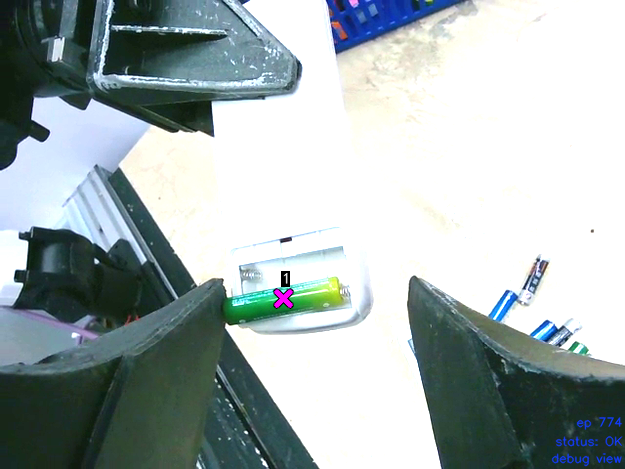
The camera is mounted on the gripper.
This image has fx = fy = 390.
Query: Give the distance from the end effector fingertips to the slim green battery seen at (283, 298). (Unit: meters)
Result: 0.019m from the fingertips.
